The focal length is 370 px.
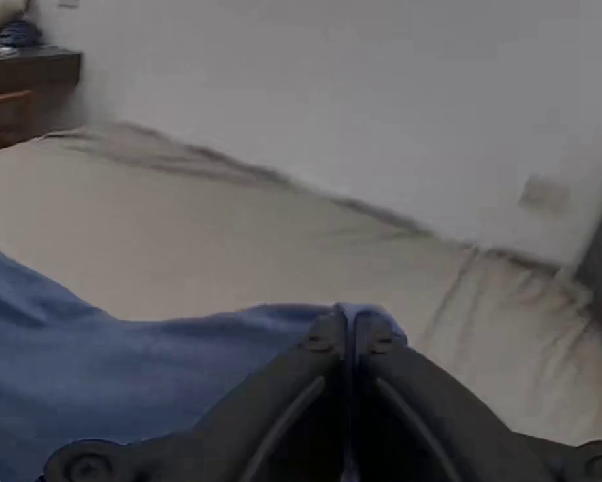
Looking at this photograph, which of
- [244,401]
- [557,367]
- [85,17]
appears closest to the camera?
[244,401]

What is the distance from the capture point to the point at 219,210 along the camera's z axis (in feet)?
3.396

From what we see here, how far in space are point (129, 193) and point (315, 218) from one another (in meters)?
0.553

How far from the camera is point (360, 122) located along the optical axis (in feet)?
3.825

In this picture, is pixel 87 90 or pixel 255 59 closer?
pixel 255 59

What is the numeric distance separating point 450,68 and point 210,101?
2.824 feet

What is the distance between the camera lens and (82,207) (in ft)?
2.796

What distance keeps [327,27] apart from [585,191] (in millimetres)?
1069

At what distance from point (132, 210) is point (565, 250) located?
1.428 meters

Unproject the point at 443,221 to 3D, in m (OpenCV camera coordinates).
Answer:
(0.495, -0.058, 1.232)

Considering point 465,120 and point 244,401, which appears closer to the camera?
point 244,401

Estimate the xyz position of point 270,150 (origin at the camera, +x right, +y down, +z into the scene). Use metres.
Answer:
(-0.114, -0.322, 1.302)

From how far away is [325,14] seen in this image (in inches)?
40.91

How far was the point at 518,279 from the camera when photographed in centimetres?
106.5

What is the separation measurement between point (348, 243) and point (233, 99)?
672 mm

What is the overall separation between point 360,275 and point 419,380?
86.0 centimetres

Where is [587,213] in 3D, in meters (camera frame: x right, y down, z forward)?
(1.013, -0.053, 1.061)

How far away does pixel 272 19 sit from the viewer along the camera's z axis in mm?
1094

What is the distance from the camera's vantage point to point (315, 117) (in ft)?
3.943

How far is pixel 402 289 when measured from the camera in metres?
0.908

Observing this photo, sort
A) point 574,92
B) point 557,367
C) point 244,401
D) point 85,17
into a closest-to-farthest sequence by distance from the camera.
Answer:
point 244,401
point 557,367
point 574,92
point 85,17

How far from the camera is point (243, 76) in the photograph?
121.1cm

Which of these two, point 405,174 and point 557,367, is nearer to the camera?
point 557,367
